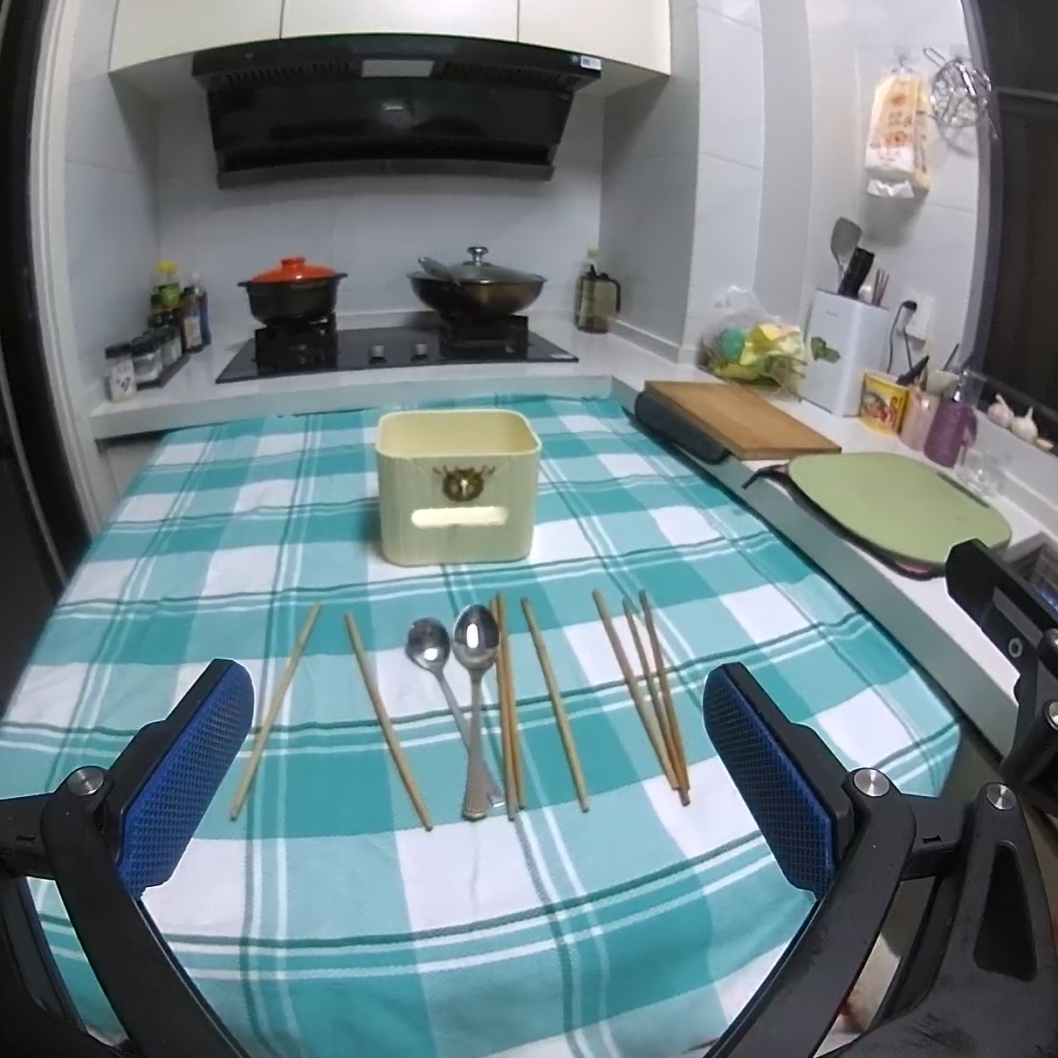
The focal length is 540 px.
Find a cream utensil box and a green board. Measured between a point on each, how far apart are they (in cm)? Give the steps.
Cream utensil box: pixel (457, 476), depth: about 50.4 cm
Green board: pixel (898, 504), depth: about 54.7 cm
Offset across the image: about 57.4 cm
Depth offset = 54.7 - 50.4 = 4.3 cm
Distance = sqrt(offset across the image^2 + depth offset^2) = sqrt(57.4^2 + 4.3^2) = 57.6 cm
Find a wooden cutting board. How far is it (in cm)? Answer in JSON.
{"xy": [743, 421], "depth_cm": 75.6}
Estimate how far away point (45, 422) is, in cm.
72.4
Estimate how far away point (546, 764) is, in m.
0.345
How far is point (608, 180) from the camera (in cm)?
129.1
